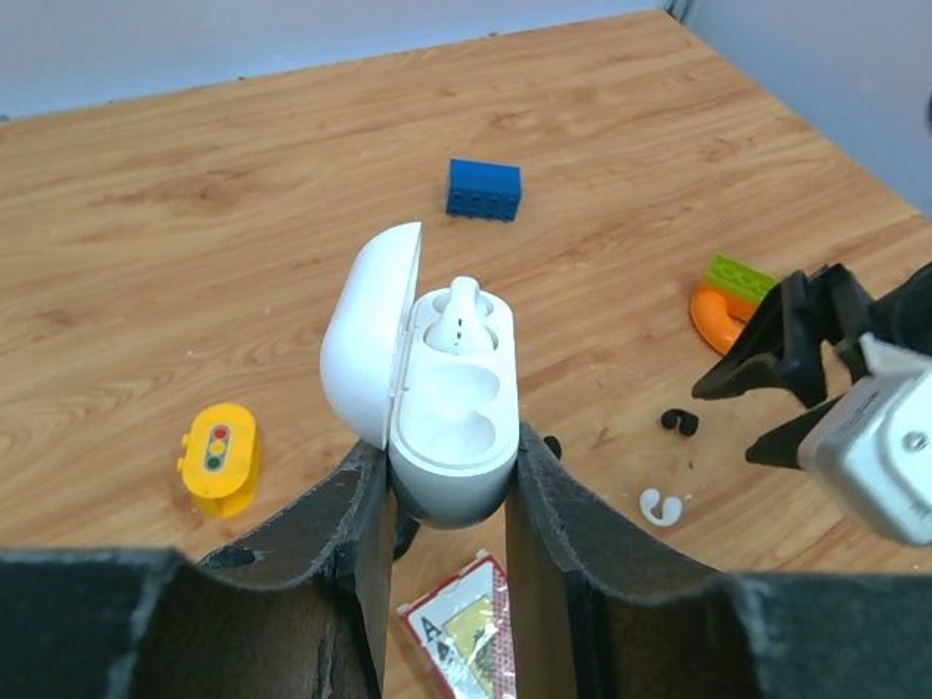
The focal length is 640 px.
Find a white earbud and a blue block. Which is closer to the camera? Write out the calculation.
White earbud: at (459, 335), depth: about 13.5 cm
Blue block: at (485, 185), depth: about 55.7 cm
Comparison: 13.5 < 55.7
Closer: white earbud
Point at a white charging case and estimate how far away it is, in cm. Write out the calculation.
Position in the image: (423, 401)
Opposite edges: (352, 264), (507, 477)
Apparent size = sqrt((507 - 352)^2 + (477 - 264)^2) = 263 px
Real size: about 5.1 cm
Depth = focal length * real size / apparent size = 640 * 5.1 / 263 = 12.4 cm
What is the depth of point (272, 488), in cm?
40.5
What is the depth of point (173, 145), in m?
0.57
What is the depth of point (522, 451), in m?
0.12
